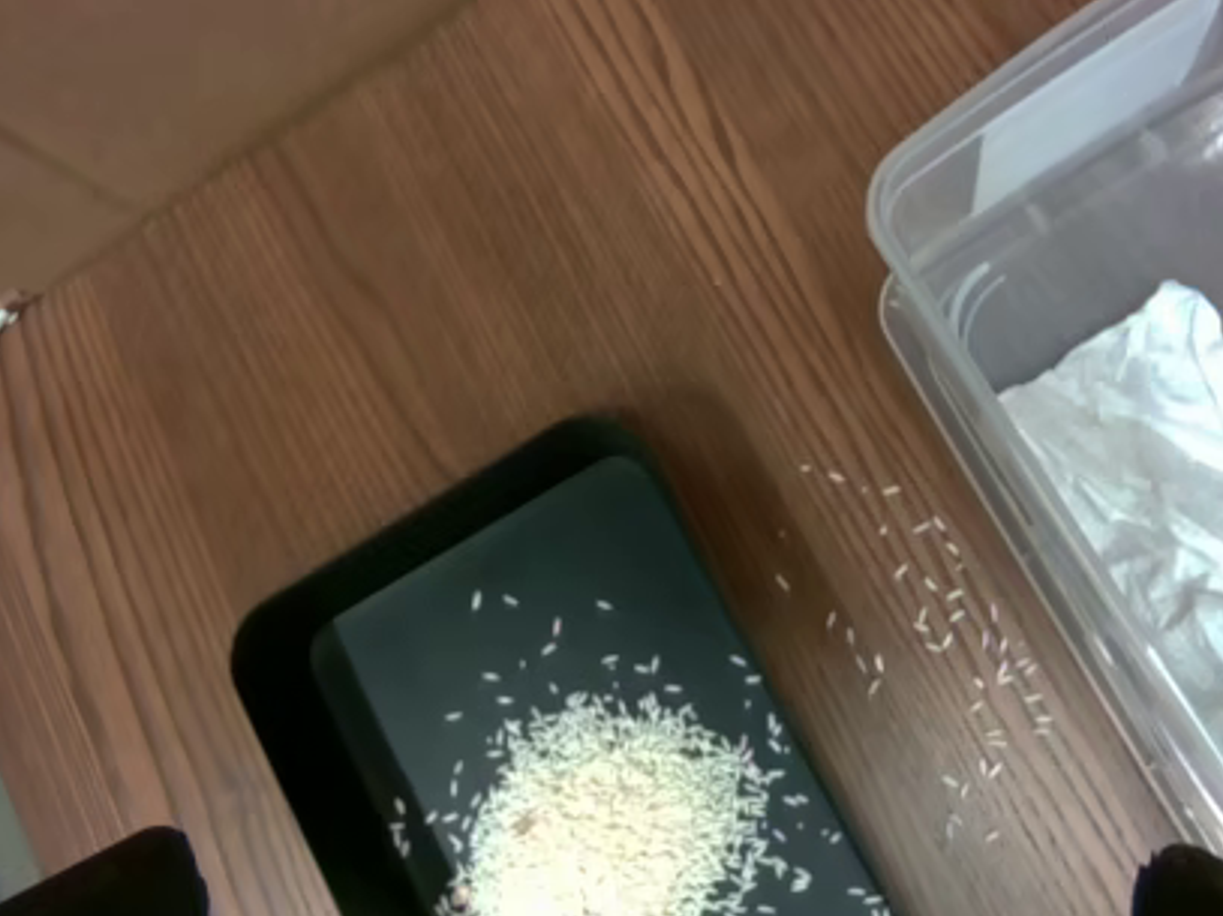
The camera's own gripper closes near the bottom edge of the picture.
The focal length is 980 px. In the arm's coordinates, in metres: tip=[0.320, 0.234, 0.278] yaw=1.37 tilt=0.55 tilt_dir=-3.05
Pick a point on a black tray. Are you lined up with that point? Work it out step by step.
Black tray: pixel (365, 647)
Spot straight below the gripper: (799, 681)
Gap right in the picture ~ -0.181 m
Gap up in the picture ~ 0.010 m
Picture right, in the arm's axes = (cos(yaw), sin(yaw)) = (cos(1.37), sin(1.37)) = (0.199, 0.980)
Picture up, in the arm's axes = (-sin(yaw), cos(yaw)) = (-0.980, 0.199)
Move = gap right * picture right + gap up * picture up = -0.181 * (0.199, 0.980) + 0.010 * (-0.980, 0.199) = (-0.046, -0.175) m
New position = tip + move = (0.320, 0.234) + (-0.046, -0.175) = (0.274, 0.059) m
Length of the move = sqrt((-0.046)**2 + (-0.175)**2) = 0.181 m
Lined up (within 0.02 m)? 0.181 >= 0.02, so no
